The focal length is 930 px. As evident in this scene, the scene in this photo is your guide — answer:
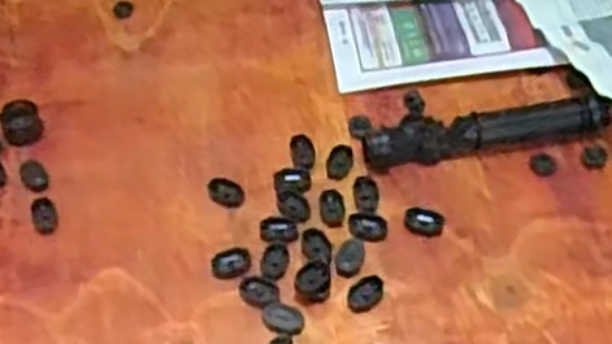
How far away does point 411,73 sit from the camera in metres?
0.595

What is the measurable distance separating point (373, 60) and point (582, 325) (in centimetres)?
21.1

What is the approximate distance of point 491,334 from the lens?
0.486 m

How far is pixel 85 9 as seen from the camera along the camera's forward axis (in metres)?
0.640

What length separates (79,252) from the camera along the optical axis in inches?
20.31

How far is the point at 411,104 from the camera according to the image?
57.9 centimetres

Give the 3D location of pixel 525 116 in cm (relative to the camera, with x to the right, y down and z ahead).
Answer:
(12.9, -3.3, 55.7)

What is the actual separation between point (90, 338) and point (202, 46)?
8.79 inches

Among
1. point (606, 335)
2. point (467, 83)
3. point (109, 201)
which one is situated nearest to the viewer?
point (606, 335)

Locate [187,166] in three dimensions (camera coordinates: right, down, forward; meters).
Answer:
(-0.071, -0.003, 0.555)

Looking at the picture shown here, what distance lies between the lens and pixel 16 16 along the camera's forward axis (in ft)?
2.092

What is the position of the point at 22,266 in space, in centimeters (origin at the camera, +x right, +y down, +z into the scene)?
(-15.8, 5.3, 51.2)

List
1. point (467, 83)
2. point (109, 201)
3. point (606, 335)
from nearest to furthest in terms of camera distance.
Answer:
1. point (606, 335)
2. point (109, 201)
3. point (467, 83)

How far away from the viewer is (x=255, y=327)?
0.488 meters

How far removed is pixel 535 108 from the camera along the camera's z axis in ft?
1.825

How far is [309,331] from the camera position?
0.487 metres

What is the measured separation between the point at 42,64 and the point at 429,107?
0.255 m

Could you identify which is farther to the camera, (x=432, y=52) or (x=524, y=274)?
(x=432, y=52)

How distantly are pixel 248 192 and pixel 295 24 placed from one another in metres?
0.147

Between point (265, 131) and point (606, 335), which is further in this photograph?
point (265, 131)

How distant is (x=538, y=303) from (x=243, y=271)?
0.156 meters

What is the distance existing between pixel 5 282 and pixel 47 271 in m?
0.024

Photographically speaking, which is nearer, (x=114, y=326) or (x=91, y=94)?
(x=114, y=326)
